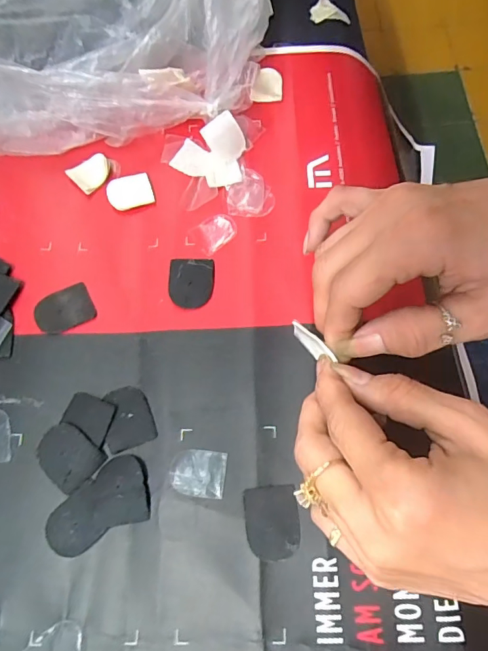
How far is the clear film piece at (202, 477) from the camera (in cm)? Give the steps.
Opposite edges: (169, 474), (226, 474)
True size ≈ 3.0 cm
Size in the image = 226 − 169 = 57 px
Focal length ≈ 440 px
Depth = focal length × true size / size in the image = 440 × 3.0 / 57 = 23.2 cm
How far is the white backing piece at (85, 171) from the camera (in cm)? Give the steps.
Opposite edges: (74, 184), (109, 161)
True size ≈ 2.9 cm
Size in the image = √((109 − 74)² + (184 − 161)²) = 42 px
Depth = focal length × true size / size in the image = 440 × 2.9 / 42 = 30.4 cm
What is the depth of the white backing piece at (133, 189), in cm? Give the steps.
Opposite edges: (107, 198), (152, 186)
True size ≈ 3.1 cm
Size in the image = √((152 − 107)² + (198 − 186)²) = 47 px
Depth = focal length × true size / size in the image = 440 × 3.1 / 47 = 29.0 cm
